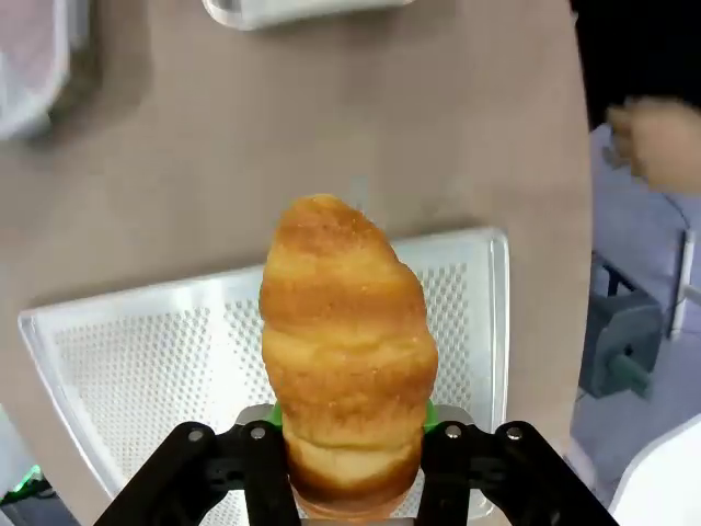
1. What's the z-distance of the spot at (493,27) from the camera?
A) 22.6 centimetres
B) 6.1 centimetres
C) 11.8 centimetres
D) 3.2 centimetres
A
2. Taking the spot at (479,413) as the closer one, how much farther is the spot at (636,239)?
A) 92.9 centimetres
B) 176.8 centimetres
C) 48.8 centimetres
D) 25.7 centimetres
A
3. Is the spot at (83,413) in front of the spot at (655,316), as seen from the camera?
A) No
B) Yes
B
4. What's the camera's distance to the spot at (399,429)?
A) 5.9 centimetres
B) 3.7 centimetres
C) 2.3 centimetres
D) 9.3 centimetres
D
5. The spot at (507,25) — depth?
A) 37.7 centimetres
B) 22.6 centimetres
B
